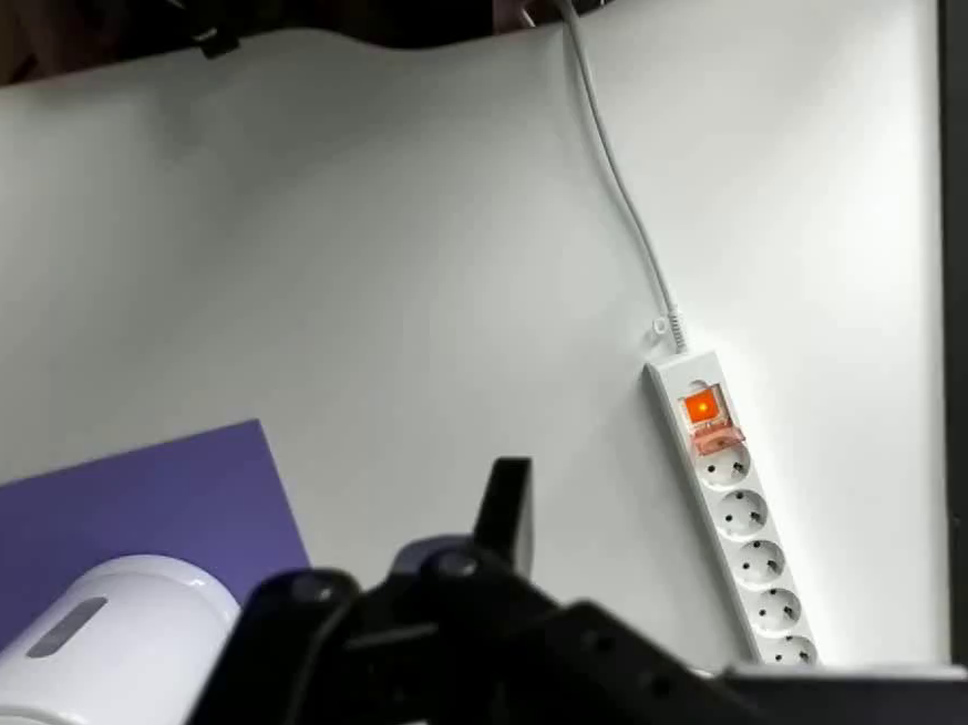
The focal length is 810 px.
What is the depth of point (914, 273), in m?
0.617
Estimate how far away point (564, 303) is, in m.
0.585
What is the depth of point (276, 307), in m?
0.558
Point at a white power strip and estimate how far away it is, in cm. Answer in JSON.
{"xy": [689, 380], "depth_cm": 57.2}
